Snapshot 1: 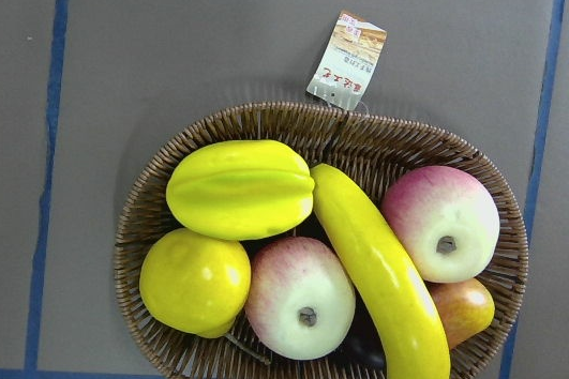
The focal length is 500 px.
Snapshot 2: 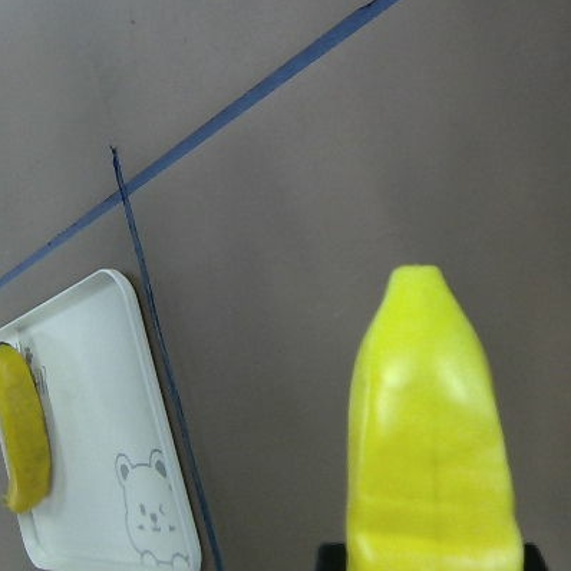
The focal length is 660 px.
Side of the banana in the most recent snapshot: left.
